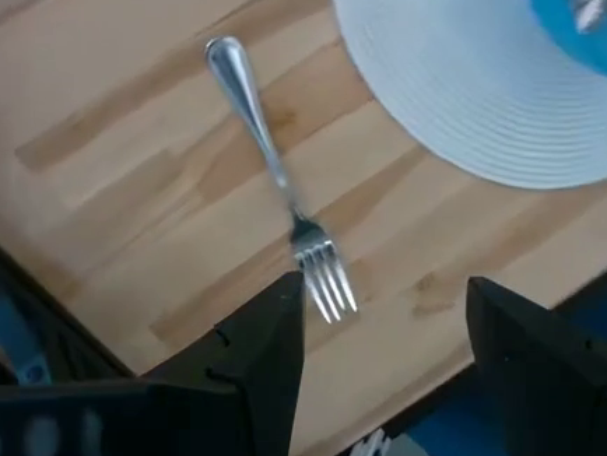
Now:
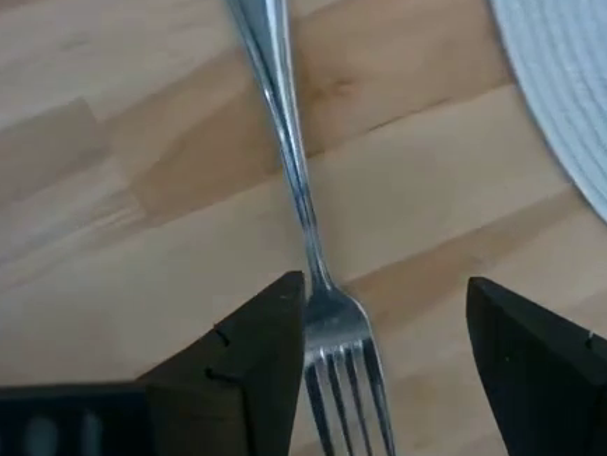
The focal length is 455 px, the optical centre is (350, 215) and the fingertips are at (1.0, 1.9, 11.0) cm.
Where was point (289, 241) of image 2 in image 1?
[279, 200]
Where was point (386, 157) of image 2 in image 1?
[319, 147]
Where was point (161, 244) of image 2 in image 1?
[215, 212]
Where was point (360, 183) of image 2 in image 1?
[308, 163]
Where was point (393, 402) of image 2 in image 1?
[350, 276]
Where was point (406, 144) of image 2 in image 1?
[328, 139]
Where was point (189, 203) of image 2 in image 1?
[225, 190]
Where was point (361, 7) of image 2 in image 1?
[290, 78]
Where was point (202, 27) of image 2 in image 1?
[215, 104]
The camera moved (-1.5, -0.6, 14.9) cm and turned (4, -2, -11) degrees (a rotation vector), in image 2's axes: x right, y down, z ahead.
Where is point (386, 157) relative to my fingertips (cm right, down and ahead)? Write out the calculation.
Same point in image 1: (319, 147)
Lens distortion: small
With the camera's turn undone = (319, 147) rotated by (-4, 2, 11) degrees = (345, 176)
Parallax in x = 345 - 386 = -41 px
Pixels from centre = 345 - 350 = -5 px
Depth = (focal length * move right - pixels from centre * move ahead) / parallax = (455 * (-1.5) - (-5) * 14.9) / (-41) = (-682.5 - (-74.5)) / (-41) = -608 / (-41) = 14.8 cm
Right of the camera = (x - centre x) * depth / focal length = (386 - 350) * 14.8 / 455 = 1.2 cm
Down from the camera = (y - centre y) * depth / focal length = (157 - 215) * 14.8 / 455 = -1.9 cm
From the fingertips = (right, down, depth) - fingertips = (1.2, -1.9, 14.8) - (1.0, 1.9, 11.0) = (0.2, -3.8, 3.8) cm
Between the fingers? no
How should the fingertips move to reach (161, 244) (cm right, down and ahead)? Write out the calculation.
Same point in image 1: (215, 212)
Lens distortion: small
With the camera's turn undone = (215, 212) rotated by (-4, 2, 11) degrees = (232, 220)
Parallax in x = 232 - 161 = 71 px
Pixels from centre = 232 - 350 = -118 px
Depth = (focal length * move right - pixels from centre * move ahead) / parallax = (455 * (-1.5) - (-118) * 14.9) / 71 = (-682.5 - (-1758.2)) / 71 = 1075.7 / 71 = 15.2 cm
Right of the camera = (x - centre x) * depth / focal length = (161 - 350) * 15.2 / 455 = -6.3 cm
Down from the camera = (y - centre y) * depth / focal length = (244 - 215) * 15.2 / 455 = 1.0 cm
From the fingertips = (right, down, depth) - fingertips = (-6.3, 1.0, 15.2) - (1.0, 1.9, 11.0) = (-7.3, -0.9, 4.2) cm
Between the fingers? no
